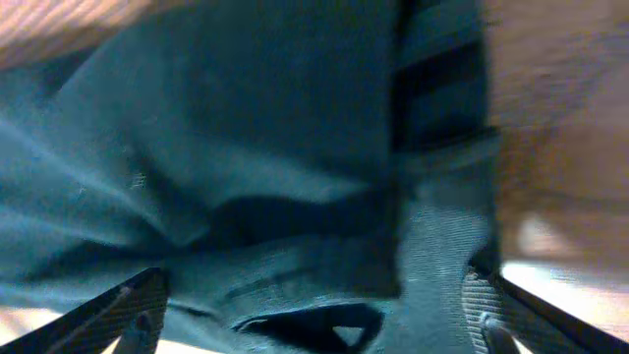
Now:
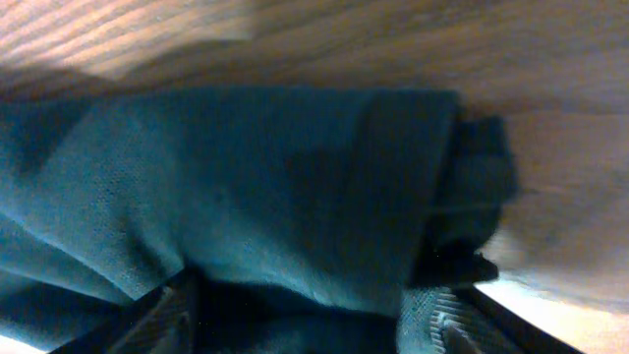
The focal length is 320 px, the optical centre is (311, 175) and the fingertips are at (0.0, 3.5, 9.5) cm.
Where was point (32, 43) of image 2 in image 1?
[57, 9]
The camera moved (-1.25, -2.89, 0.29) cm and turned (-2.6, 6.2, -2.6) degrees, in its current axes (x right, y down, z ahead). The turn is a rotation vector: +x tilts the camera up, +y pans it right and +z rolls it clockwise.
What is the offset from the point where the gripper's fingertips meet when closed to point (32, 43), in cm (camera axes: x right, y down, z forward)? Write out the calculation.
Same point in image 1: (57, 9)
Lens distortion: small
Without the rotation = (57, 9) rotated by (2.6, -6.2, 2.6) degrees = (-4, -42)
Shift in y = -42 - 43 = -85 px
Pixels from centre = -42 - 175 = -217 px
Depth = (focal length * move down - pixels from centre * move ahead) / shift = (320 * (-2.89) - (-217) * 0.29) / (-85) = (-924.8 - (-62.93)) / (-85) = -861.87 / (-85) = 10.1 cm
Right of the camera = (x - centre x) * depth / focal length = (32 - 311) * 10.1 / 320 = -8.8 cm
Down from the camera = (y - centre y) * depth / focal length = (43 - 175) * 10.1 / 320 = -4.2 cm
Offset = (right, down, depth) - fingertips = (-8.8, -4.2, 10.1) - (0.0, 3.5, 9.5) = (-8.8, -7.7, 0.6) cm
Between the fingers? no
